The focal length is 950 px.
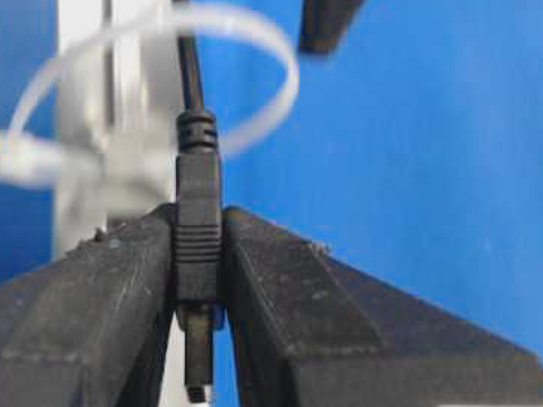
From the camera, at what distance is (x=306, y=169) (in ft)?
0.777

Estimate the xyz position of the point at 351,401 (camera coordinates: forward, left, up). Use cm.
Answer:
(7.1, -0.6, -1.5)

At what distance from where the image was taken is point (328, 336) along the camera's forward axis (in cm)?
8.4

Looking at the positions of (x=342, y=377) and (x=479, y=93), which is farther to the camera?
(x=479, y=93)

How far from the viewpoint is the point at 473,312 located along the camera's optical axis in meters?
0.225

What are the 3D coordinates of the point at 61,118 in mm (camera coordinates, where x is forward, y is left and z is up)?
(196, 44, 18)

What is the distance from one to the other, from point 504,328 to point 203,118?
100mm

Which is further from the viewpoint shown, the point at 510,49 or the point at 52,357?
the point at 510,49

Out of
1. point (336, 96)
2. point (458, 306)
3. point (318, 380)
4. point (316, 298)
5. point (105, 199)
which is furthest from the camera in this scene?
point (336, 96)

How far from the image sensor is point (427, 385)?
72mm

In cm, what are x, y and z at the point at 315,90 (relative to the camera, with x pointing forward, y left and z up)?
(24.9, -1.1, 3.0)

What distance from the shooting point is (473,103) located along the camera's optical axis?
255 millimetres

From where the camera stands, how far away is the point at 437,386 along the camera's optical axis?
0.237 ft

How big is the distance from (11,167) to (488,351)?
4.87 inches

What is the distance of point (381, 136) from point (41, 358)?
0.587ft

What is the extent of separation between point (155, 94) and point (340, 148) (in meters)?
0.059

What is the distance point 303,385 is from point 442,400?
10mm

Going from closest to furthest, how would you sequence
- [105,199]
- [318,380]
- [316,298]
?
[318,380] < [316,298] < [105,199]

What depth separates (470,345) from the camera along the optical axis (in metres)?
0.079

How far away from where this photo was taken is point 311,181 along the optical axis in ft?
0.772

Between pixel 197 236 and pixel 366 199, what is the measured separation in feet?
0.319

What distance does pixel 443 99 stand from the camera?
25.4 cm
